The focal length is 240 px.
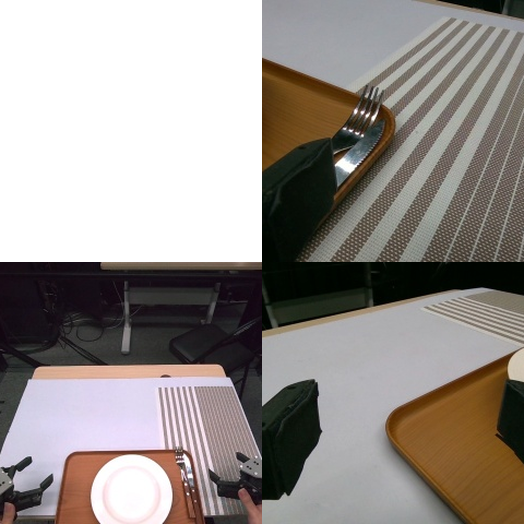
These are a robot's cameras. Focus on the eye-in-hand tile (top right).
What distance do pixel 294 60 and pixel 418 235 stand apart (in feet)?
0.842

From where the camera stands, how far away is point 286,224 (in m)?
0.064

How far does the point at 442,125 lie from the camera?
210mm

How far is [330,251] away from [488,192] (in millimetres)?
107

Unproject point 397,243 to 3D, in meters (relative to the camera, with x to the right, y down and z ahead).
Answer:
(0.003, 0.067, 0.141)

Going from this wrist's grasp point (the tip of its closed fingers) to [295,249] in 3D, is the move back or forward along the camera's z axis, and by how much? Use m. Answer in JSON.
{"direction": "back", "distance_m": 0.042}

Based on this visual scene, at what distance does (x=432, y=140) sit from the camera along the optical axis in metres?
0.198

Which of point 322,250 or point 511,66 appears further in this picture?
point 511,66

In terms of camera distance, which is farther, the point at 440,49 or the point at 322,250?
the point at 440,49

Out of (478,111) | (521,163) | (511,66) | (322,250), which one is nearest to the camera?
(322,250)

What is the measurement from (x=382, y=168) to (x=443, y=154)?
1.94 inches

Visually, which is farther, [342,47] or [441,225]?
[342,47]

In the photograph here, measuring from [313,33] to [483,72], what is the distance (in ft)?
0.820

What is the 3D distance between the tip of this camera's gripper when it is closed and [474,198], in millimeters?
68

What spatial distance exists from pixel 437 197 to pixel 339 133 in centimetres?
9.5

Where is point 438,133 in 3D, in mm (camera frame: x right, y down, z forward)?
(40, 2, 203)

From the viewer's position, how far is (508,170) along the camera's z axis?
0.559 ft

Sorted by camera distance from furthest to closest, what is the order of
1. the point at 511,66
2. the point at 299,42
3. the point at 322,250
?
the point at 299,42
the point at 511,66
the point at 322,250

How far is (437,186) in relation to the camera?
166mm

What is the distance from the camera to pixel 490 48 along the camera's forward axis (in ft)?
1.024

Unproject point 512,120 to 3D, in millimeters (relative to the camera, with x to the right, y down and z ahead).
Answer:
(112, -10, 209)

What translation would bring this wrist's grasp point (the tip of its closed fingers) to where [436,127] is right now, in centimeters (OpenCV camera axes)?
(1.3, -1.0, 9.9)

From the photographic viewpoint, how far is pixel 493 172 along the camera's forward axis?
0.561 ft

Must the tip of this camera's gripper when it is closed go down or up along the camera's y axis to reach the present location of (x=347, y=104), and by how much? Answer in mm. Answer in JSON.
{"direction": "up", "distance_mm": 32}

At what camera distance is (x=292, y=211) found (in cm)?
6.7

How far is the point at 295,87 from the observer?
25.8 cm

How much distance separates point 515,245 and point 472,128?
0.102 meters
